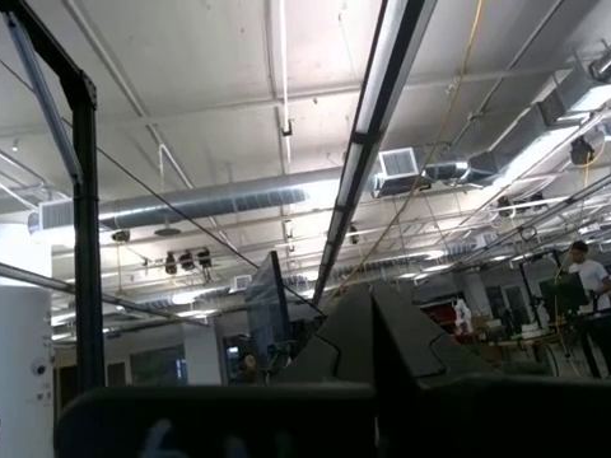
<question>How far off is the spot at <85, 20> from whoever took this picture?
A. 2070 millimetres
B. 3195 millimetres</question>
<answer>A</answer>
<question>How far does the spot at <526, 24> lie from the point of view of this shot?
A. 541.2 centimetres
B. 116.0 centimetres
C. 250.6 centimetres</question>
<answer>C</answer>
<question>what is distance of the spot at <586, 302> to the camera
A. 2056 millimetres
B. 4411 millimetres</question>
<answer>B</answer>
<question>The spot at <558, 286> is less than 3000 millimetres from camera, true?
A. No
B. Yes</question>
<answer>A</answer>
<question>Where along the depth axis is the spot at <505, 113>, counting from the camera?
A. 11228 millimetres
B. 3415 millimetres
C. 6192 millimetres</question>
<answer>B</answer>
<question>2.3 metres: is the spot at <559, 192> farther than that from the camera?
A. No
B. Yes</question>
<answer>B</answer>
